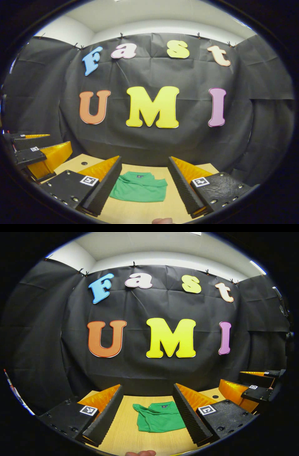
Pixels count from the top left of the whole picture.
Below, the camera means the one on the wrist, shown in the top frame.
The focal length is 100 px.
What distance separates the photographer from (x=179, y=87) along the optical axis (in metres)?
0.661

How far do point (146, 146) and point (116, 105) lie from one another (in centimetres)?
39.4

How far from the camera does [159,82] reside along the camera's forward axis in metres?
0.680

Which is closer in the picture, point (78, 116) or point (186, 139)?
point (186, 139)

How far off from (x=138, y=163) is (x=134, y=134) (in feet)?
0.883

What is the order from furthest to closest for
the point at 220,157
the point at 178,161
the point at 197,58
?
the point at 197,58 > the point at 220,157 > the point at 178,161

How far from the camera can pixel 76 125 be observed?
69.5 centimetres

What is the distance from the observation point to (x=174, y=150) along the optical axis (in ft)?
2.061

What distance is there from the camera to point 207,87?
63.7 cm

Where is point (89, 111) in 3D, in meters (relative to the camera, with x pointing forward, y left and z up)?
(0.700, 0.486, 0.010)

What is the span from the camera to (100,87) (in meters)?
0.716

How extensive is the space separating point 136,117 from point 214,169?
726mm

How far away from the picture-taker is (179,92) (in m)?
0.655

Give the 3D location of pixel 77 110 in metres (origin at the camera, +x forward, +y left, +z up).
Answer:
(0.706, 0.624, 0.019)

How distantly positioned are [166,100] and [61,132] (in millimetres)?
1015

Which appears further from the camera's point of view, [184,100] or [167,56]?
[167,56]

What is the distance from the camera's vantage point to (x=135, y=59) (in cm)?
72.2
